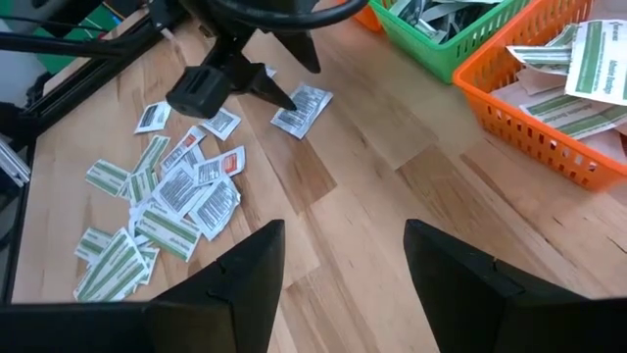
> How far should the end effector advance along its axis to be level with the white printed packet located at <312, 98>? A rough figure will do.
0.24 m.
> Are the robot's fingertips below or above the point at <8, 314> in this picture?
Above.
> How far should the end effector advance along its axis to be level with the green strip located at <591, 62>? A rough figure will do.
0.09 m.
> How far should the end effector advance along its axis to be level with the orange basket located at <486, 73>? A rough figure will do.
0.13 m.
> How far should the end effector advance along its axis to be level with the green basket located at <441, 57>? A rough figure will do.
0.15 m.
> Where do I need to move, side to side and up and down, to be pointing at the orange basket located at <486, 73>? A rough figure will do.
Right by 0.10 m; up by 0.05 m.
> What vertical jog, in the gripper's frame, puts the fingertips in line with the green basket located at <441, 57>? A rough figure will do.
Up by 0.06 m.
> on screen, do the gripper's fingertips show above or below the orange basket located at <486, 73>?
Below.
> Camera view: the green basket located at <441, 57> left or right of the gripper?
Right.
